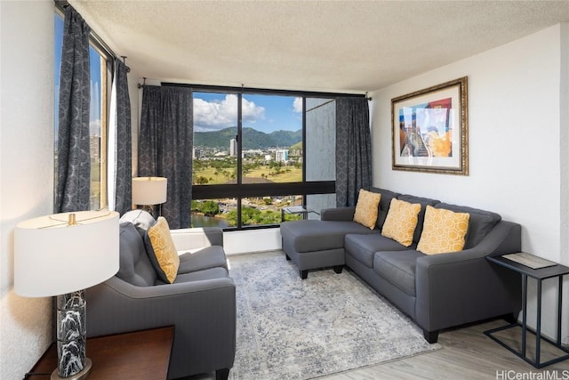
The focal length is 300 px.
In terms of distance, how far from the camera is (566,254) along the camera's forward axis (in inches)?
89.9

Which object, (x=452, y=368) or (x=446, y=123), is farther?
(x=446, y=123)

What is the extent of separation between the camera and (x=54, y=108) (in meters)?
1.72

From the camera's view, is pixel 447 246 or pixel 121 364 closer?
pixel 121 364

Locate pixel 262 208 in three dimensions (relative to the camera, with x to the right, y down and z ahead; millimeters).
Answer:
(-339, 290, 4602)

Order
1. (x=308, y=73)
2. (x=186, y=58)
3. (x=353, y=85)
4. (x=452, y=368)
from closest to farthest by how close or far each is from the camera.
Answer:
(x=452, y=368), (x=186, y=58), (x=308, y=73), (x=353, y=85)

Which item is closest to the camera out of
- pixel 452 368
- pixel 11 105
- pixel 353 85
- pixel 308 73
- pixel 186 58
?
pixel 11 105

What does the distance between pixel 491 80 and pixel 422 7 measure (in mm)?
1306

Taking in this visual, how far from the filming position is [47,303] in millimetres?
1604

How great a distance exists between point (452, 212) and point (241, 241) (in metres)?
2.80

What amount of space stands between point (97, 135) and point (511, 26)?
359 centimetres

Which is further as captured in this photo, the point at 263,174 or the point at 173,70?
the point at 263,174

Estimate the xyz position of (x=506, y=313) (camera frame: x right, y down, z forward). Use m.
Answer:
(1.87, 1.04, 2.50)

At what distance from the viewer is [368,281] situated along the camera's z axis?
10.3 feet

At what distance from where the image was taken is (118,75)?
9.37ft

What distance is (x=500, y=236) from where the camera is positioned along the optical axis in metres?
2.49

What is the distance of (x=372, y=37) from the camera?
2.50 metres

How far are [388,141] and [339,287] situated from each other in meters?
2.28

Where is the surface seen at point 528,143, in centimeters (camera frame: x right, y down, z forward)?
(205, -39, 249)

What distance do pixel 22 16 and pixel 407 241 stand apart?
11.1ft

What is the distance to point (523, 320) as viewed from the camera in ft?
7.02

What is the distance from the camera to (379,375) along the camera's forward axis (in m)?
1.96

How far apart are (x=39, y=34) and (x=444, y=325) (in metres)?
3.22
